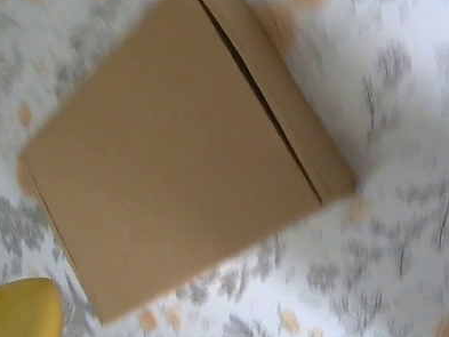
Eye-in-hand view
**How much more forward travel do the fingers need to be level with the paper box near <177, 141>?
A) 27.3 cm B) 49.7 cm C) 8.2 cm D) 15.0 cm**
D)

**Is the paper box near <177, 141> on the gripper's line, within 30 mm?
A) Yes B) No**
B)

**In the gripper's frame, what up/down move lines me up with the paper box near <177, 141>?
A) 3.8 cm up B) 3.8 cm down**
B)

